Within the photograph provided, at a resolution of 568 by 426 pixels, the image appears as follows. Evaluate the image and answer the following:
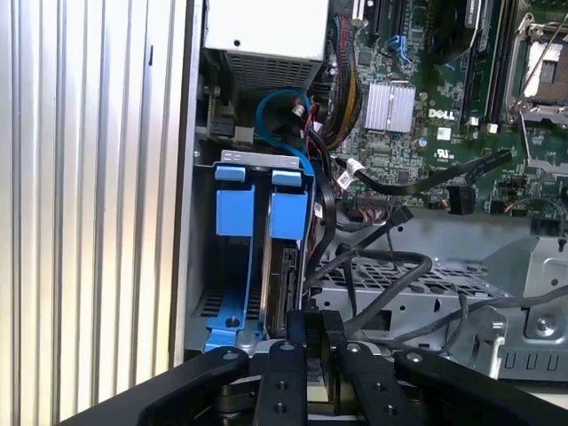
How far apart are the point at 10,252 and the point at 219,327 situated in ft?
0.841

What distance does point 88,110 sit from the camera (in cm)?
33.2

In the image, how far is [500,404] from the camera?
0.086m

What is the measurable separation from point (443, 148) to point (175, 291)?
28.1cm

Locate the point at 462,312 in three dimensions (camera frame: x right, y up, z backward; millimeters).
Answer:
(116, -62, -226)

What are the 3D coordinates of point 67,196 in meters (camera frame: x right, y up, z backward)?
(-0.212, 0.020, -0.341)

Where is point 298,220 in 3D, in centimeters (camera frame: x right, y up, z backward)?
(0.8, -0.2, -20.2)

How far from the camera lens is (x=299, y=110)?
0.256 metres

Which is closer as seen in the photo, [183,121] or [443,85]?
[183,121]

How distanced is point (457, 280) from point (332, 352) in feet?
0.810

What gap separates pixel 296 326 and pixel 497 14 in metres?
0.333

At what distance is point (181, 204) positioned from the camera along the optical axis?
0.605 ft

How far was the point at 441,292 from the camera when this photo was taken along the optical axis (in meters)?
0.280

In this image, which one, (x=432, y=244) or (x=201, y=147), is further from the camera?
(x=432, y=244)

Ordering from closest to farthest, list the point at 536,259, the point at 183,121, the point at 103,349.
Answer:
the point at 183,121, the point at 536,259, the point at 103,349

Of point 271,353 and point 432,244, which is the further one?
point 432,244

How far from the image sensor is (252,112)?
0.273 metres

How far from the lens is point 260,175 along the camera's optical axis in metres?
0.207

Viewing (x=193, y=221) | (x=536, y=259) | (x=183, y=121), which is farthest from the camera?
(x=536, y=259)

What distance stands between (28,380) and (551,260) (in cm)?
50.3

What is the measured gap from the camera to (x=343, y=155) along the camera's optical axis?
33.3cm

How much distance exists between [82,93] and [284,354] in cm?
33.1

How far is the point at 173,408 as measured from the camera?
0.092 m
